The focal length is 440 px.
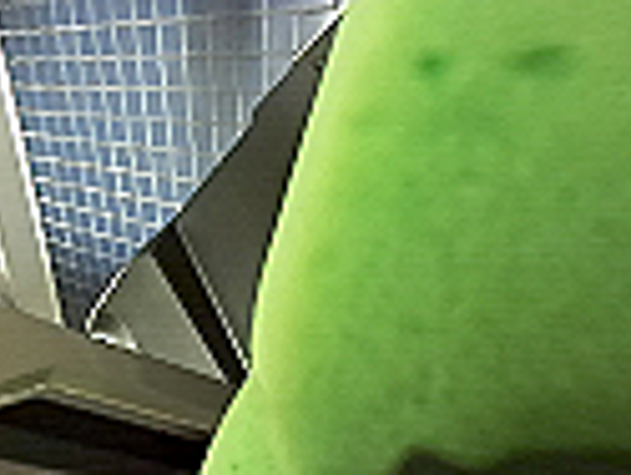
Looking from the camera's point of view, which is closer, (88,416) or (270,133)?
(88,416)

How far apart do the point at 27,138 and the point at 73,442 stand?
38.98 inches

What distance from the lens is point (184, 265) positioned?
1.632ft

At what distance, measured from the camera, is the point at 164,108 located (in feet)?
2.493

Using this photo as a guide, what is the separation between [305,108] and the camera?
1.127 ft

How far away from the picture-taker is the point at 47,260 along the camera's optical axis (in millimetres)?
1111

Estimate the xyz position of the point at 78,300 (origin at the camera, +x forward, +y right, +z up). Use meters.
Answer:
(1.104, -0.620, -0.165)

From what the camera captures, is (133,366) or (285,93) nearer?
(133,366)

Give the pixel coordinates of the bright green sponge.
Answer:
[502,255]

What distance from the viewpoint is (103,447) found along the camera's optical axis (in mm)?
230

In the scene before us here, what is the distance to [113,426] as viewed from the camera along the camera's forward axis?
23.6 cm

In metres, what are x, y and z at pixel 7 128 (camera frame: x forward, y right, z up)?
(0.964, -0.712, 0.252)

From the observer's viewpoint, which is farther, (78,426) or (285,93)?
(285,93)

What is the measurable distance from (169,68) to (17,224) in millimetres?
627

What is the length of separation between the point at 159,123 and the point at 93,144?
203 millimetres

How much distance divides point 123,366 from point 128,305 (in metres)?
0.309

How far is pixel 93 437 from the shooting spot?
22.8 cm

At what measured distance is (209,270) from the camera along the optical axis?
1.612 feet
